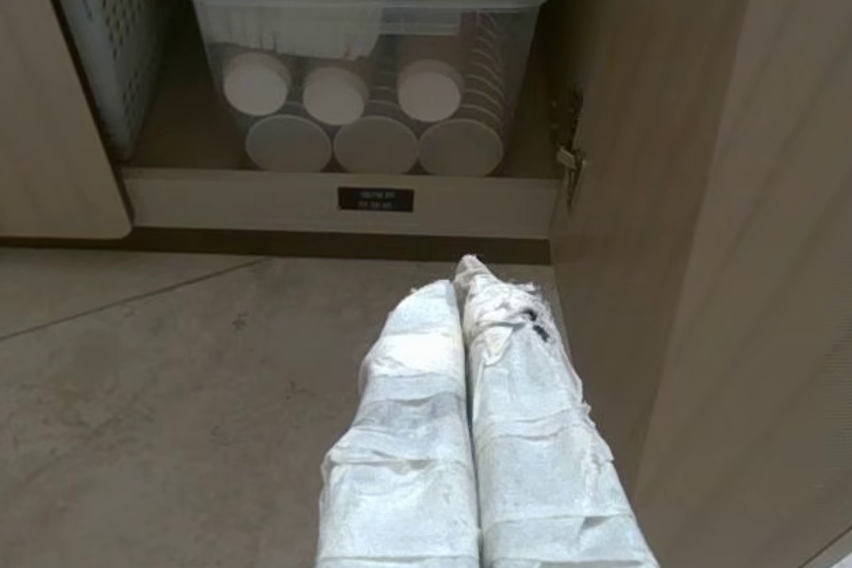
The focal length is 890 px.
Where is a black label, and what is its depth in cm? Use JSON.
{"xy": [358, 199], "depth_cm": 82.5}
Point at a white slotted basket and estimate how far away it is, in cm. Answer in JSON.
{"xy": [120, 3], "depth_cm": 76.3}
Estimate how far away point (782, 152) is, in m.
0.395
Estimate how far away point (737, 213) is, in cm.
44.7
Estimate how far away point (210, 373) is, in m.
0.833
